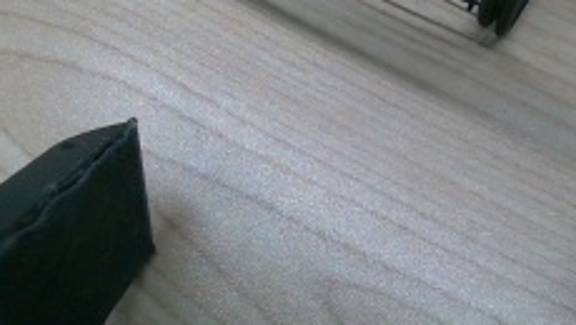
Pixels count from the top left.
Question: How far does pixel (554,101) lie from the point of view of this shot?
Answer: Roughly 113 mm.

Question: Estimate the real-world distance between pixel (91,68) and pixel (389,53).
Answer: 68 mm

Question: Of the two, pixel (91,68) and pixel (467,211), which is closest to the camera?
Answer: Pixel (467,211) is closest.

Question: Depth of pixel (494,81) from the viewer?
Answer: Looks like 117 mm.

